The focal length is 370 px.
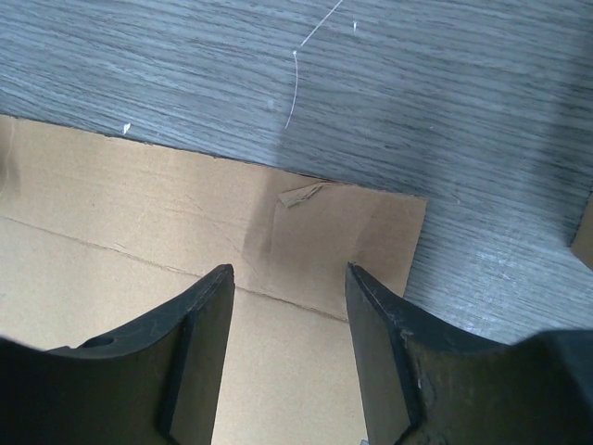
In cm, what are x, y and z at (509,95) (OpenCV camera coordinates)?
(7.3, -4.4, 12.0)

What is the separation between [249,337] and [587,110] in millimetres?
160

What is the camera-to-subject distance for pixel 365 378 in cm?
10.9

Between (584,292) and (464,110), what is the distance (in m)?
0.078

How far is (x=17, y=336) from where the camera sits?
9.30 inches

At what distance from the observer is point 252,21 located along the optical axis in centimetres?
13.9

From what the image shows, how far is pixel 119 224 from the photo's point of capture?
185 mm

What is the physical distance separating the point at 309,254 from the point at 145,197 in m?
0.084

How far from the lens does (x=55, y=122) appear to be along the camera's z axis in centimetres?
18.1

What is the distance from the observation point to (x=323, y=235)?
0.502 ft

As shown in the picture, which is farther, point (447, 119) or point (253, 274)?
point (253, 274)

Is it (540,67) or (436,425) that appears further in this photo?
(540,67)

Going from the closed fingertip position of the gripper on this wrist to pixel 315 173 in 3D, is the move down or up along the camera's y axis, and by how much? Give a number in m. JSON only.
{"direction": "up", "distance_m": 0.039}

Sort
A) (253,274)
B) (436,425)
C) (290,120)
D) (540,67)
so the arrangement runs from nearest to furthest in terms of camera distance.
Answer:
(436,425) → (540,67) → (290,120) → (253,274)

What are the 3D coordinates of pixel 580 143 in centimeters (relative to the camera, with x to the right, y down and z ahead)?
(9.5, -2.7, 11.8)

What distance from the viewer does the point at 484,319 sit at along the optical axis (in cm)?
14.2

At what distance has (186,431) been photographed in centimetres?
8.5

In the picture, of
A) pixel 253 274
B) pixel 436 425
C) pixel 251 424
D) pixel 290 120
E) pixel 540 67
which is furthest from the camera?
pixel 251 424

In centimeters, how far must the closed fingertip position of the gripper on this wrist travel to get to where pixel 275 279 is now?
1.8

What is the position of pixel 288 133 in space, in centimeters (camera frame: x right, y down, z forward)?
(-0.1, -3.7, 14.6)

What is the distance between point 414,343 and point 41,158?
0.674ft

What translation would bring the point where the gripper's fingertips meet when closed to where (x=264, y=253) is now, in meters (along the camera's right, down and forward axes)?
(-0.010, -0.006, 0.014)

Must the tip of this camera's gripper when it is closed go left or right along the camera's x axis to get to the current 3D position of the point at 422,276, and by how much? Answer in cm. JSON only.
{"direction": "right", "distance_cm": 5.4}

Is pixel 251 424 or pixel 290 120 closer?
pixel 290 120

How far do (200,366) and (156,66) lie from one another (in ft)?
0.417

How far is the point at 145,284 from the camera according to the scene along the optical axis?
19.0 cm

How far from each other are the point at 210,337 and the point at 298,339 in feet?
0.231
